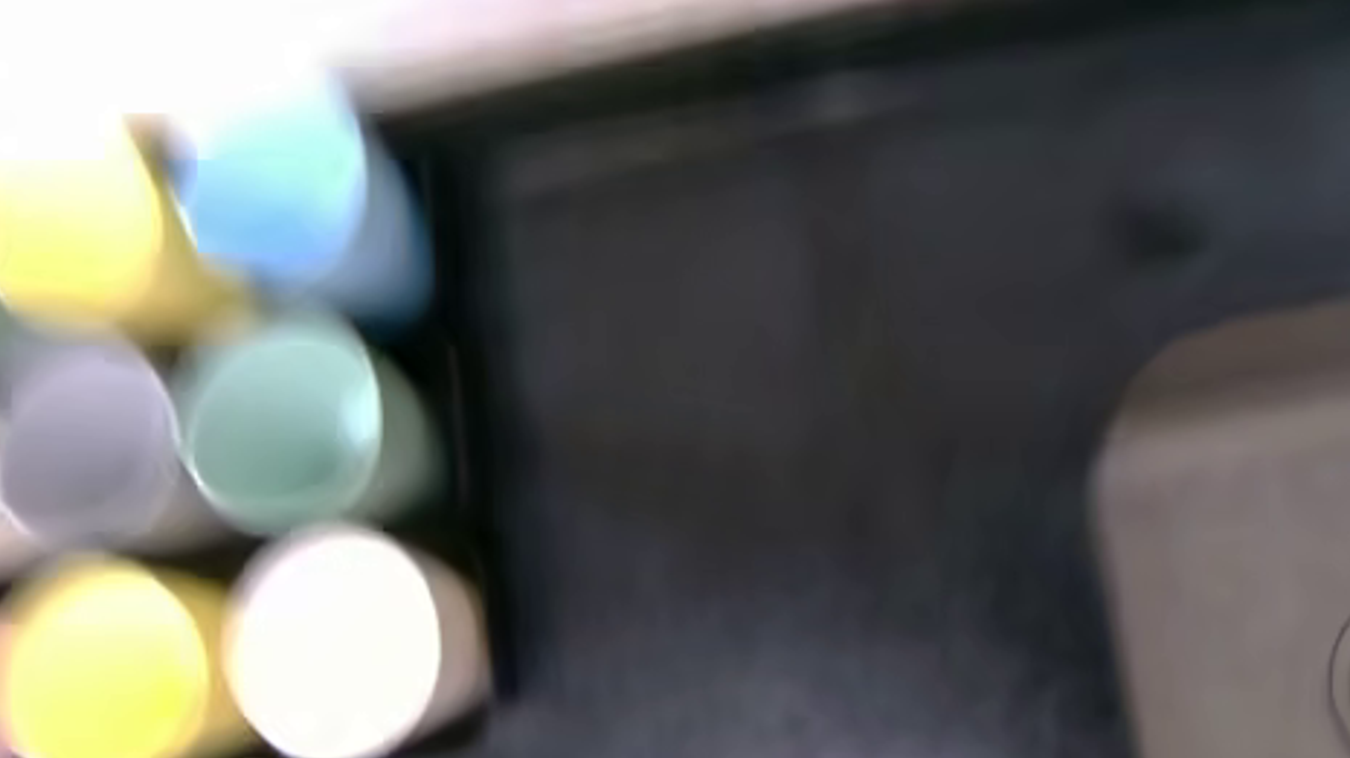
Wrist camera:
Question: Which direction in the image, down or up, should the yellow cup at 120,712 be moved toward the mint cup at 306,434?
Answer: up

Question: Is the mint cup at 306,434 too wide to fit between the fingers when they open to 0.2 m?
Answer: no

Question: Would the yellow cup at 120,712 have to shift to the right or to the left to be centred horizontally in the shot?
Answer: right

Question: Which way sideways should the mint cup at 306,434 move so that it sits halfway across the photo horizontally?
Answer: right

